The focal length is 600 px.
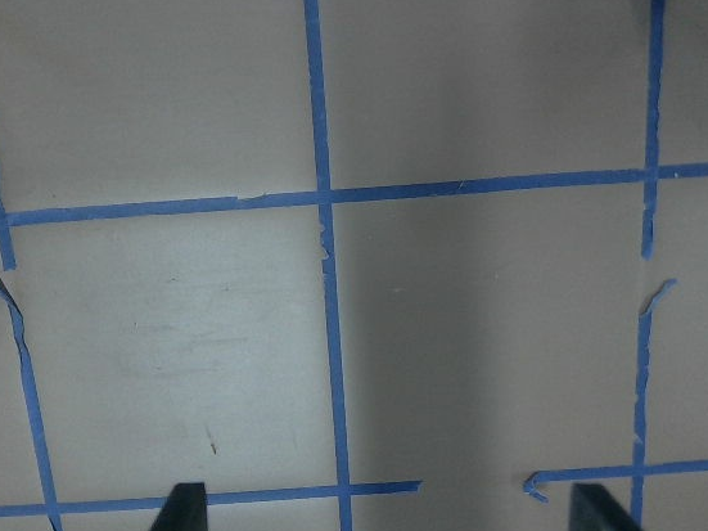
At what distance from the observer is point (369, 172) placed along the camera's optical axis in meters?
0.438

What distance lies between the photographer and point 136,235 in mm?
440

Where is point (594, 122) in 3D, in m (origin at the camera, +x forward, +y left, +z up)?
(0.437, -0.173, 0.103)

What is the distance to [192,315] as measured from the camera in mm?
452

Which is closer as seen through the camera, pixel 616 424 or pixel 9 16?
pixel 9 16

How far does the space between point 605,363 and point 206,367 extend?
312mm

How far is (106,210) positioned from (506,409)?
0.344 metres

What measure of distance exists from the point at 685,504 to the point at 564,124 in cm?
33.0

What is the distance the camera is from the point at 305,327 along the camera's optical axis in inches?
18.00

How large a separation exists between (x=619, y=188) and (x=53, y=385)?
45.7cm

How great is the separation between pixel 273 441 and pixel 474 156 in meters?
0.270

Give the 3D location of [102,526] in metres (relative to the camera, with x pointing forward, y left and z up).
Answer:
(0.481, 0.208, -0.216)

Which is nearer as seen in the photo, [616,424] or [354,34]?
[354,34]

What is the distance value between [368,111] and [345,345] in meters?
0.176

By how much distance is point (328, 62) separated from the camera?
0.424 metres

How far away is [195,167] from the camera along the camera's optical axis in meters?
0.433

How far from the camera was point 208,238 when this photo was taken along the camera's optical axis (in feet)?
1.451

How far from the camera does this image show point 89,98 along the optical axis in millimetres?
421

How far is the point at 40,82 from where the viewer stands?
41.8cm

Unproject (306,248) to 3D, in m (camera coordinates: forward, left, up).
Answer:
(0.446, 0.036, 0.012)

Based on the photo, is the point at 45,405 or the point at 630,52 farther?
the point at 45,405
